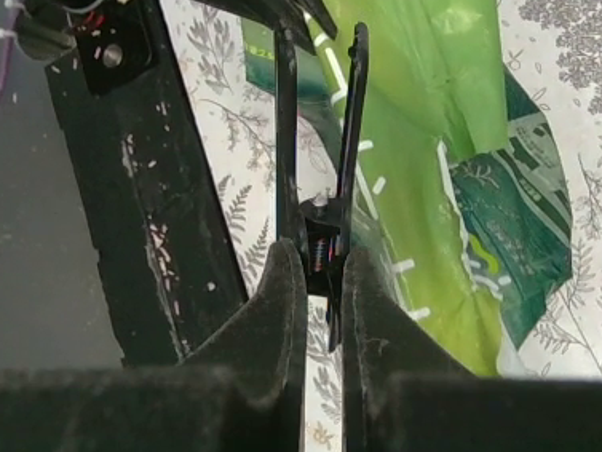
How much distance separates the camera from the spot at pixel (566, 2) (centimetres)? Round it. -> 38 cm
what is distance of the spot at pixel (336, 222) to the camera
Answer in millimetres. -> 145 mm
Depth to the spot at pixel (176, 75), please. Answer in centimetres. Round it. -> 51 cm
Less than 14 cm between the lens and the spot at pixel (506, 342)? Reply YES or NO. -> NO
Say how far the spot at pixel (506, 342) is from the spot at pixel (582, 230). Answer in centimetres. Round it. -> 18 cm
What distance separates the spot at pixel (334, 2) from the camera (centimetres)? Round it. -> 28 cm
